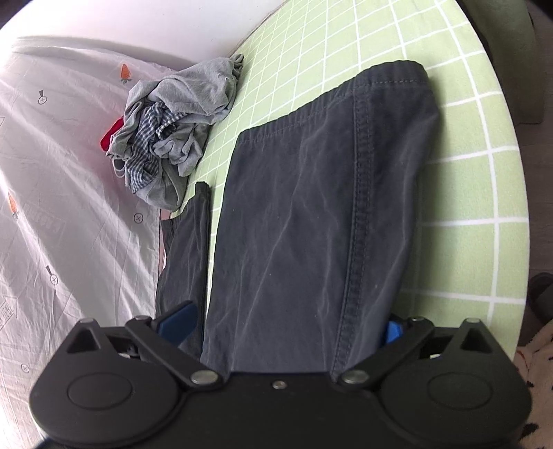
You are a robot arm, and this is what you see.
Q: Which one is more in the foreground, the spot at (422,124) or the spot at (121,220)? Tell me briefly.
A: It's the spot at (422,124).
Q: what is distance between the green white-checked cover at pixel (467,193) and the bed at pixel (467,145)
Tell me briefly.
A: My estimate is 3.0 centimetres.
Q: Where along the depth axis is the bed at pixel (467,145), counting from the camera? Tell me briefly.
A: Somewhere near 11.5 centimetres.
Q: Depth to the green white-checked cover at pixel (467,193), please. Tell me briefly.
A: Roughly 11.5 centimetres from the viewpoint.
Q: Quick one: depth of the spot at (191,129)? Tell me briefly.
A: Approximately 44.9 centimetres.
